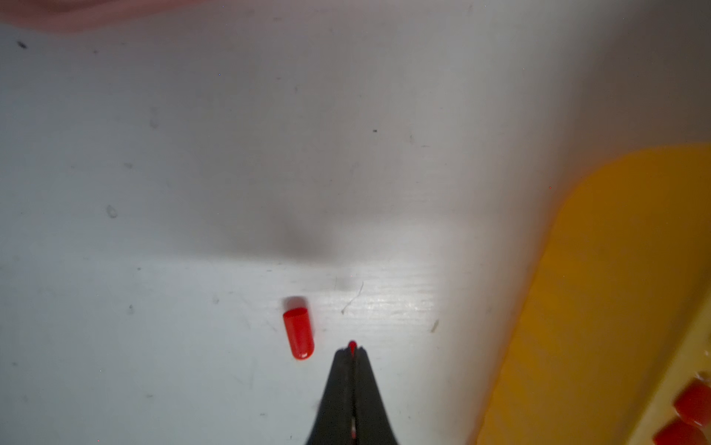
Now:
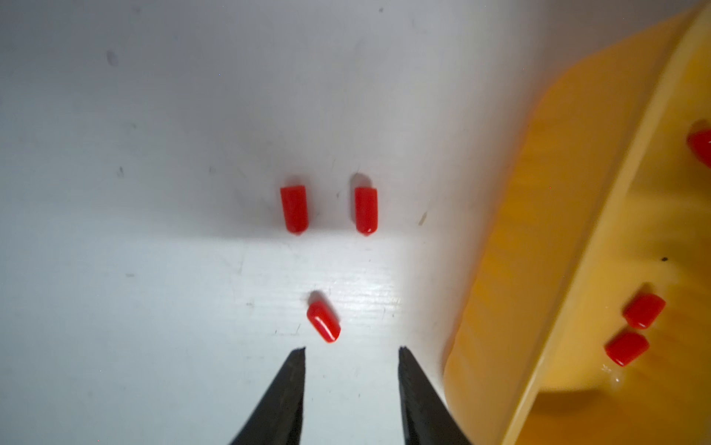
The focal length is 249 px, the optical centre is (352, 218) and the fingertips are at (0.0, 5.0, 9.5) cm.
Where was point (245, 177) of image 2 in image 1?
[248, 303]
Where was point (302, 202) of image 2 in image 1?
[306, 326]
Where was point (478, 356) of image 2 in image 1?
out of view
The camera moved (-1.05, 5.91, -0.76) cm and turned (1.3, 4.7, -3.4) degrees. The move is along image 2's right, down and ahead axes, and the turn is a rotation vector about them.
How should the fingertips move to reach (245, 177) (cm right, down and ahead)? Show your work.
Same point in image 1: (248, 303)
Lens distortion: small
Without the rotation = (248, 303) rotated by (-1.3, -4.7, 3.4) degrees = (217, 306)
Parallax in y = 306 - 177 = 129 px
Pixels from centre = 306 - 218 = 88 px
Depth = (focal length * move down - pixels from centre * move ahead) / parallax = (249 * 5.91 - 88 * (-0.76)) / 129 = (1471.59 - (-66.88)) / 129 = 1538.47 / 129 = 11.9 cm
Right of the camera ~ -5.1 cm
Down from the camera ~ -1.8 cm
Offset = (right, down, depth) - fingertips = (-5.1, -1.8, 11.9) - (0.0, 5.0, 9.5) = (-5.1, -6.8, 2.4) cm
Between the fingers? no
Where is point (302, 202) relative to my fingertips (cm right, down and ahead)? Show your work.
Same point in image 1: (306, 326)
Lens distortion: small
Without the rotation = (306, 326) rotated by (-1.3, -4.7, 3.4) degrees = (277, 331)
Parallax in y = 331 - 202 = 129 px
Pixels from centre = 331 - 218 = 113 px
Depth = (focal length * move down - pixels from centre * move ahead) / parallax = (249 * 5.91 - 113 * (-0.76)) / 129 = (1471.59 - (-85.88)) / 129 = 1557.47 / 129 = 12.1 cm
Right of the camera = (x - centre x) * depth / focal length = (302 - 352) * 12.1 / 249 = -2.4 cm
Down from the camera = (y - centre y) * depth / focal length = (202 - 218) * 12.1 / 249 = -0.8 cm
Offset = (right, down, depth) - fingertips = (-2.4, -0.8, 12.1) - (0.0, 5.0, 9.5) = (-2.4, -5.8, 2.6) cm
Between the fingers? no
